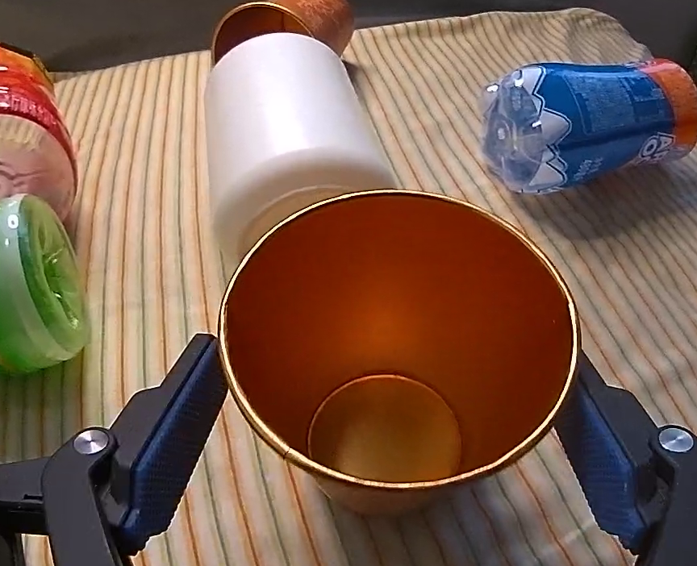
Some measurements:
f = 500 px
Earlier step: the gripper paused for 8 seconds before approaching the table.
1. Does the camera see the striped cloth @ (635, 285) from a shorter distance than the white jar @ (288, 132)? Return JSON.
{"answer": false}
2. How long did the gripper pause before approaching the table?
8 seconds
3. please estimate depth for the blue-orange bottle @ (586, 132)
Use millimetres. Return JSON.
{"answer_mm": 199}
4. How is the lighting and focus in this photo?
Fairly well lit and mostly sharp.
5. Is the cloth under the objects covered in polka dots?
No, it has stripes.
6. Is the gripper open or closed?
The gripper is open, with its jaws spread wide on either side of a cup.
